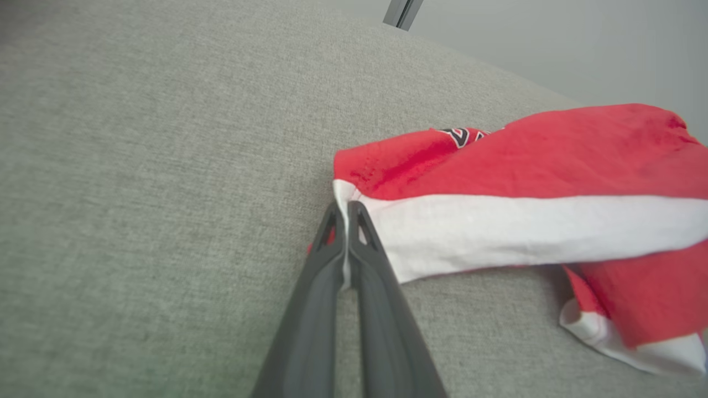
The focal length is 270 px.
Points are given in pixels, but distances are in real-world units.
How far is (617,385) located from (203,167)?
0.700 ft

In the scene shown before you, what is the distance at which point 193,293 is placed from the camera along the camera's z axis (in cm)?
8.7

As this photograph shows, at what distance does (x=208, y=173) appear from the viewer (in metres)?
0.11

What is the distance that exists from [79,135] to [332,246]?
0.11m

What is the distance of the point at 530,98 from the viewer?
0.28 metres

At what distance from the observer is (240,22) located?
18.7 centimetres

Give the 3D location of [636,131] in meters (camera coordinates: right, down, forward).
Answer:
(0.176, -0.036, 0.160)

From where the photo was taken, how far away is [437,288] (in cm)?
11.5

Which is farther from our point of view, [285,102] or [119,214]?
[285,102]

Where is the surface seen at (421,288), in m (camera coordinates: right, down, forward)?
(0.028, 0.042, 0.112)

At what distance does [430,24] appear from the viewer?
0.58 metres

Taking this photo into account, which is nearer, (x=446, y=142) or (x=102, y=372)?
(x=102, y=372)

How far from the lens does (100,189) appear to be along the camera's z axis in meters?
0.09

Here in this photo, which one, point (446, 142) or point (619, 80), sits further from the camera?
point (619, 80)

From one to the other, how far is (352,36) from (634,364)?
28.1 centimetres

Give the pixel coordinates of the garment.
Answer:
(525, 182)

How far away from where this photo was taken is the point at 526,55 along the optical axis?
0.61 m

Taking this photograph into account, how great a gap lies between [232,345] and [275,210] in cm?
4.9
